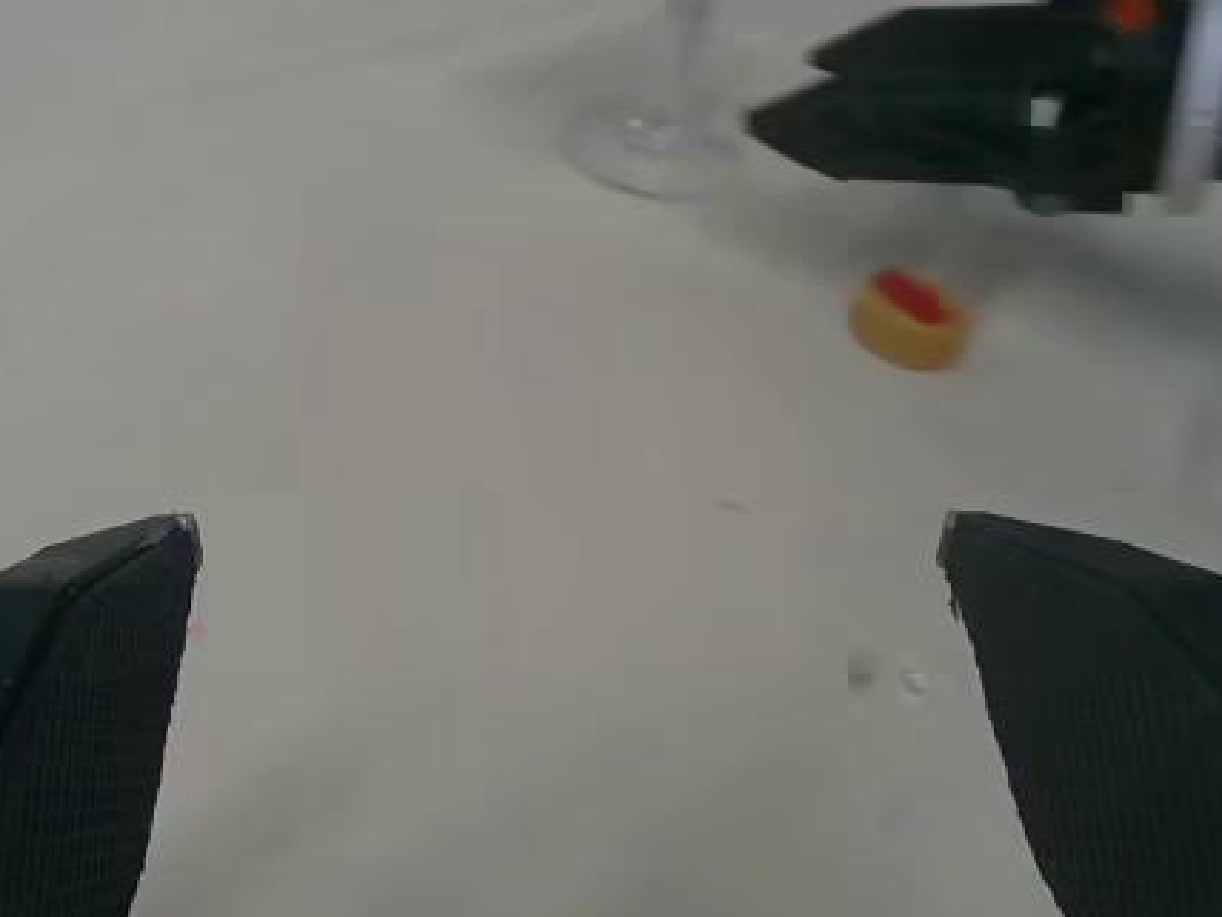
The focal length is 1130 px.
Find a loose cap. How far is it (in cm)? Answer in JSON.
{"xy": [909, 318], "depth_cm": 29.8}
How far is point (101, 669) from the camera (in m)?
0.079
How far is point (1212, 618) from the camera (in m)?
0.072
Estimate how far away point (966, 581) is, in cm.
10.0
